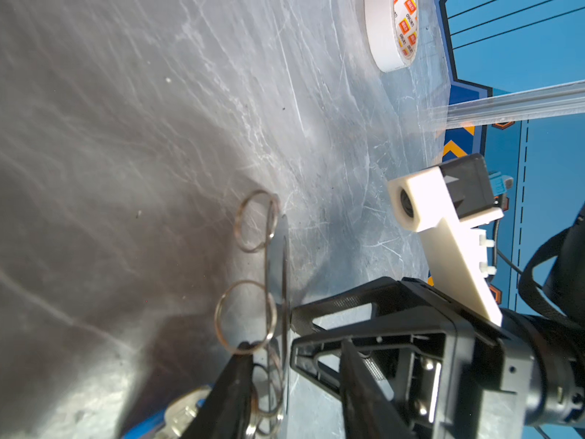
Compute the depth of the surface at (x=354, y=393) in camera coordinates.
(a) 10.7cm
(b) 7.6cm
(b) 7.6cm

what is distance of the surface at (x=451, y=34) to the camera
(a) 88.3cm
(b) 46.1cm
(b) 46.1cm

I need the actual distance from the surface at (x=135, y=383) to the surface at (x=161, y=333), not the on-screen one.
(a) 1.9cm
(b) 3.2cm
(a) 1.9cm

Which is at a greater distance from the camera, the surface at (x=344, y=185) or the surface at (x=582, y=397)?
(a) the surface at (x=582, y=397)
(b) the surface at (x=344, y=185)
(b) the surface at (x=344, y=185)

What distance is the surface at (x=161, y=333) from the camera at?
(a) 10.9cm
(b) 15.6cm
(a) 10.9cm

